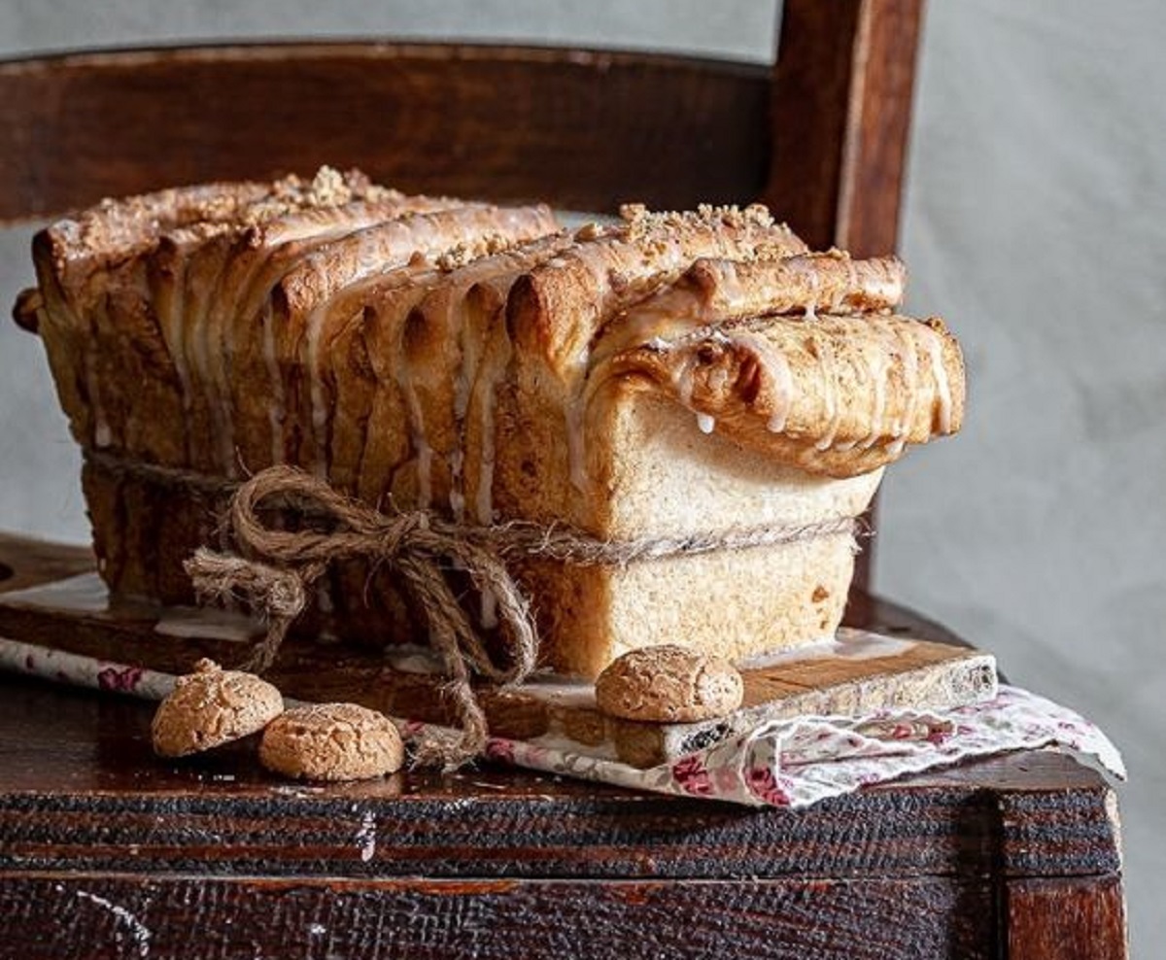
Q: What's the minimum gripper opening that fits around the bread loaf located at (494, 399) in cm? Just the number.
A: 10.8
